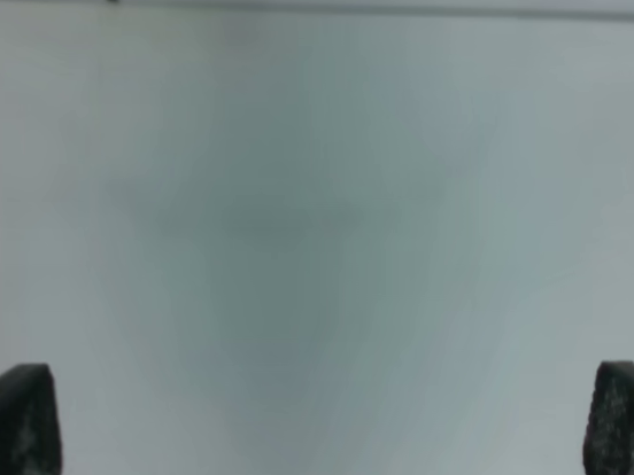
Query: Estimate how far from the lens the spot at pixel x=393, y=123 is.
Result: Estimated at 0.332 m.
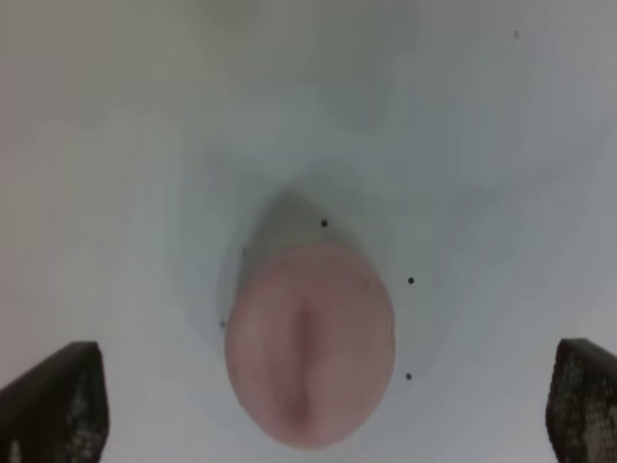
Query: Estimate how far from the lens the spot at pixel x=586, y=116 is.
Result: Estimated at 0.235 m.
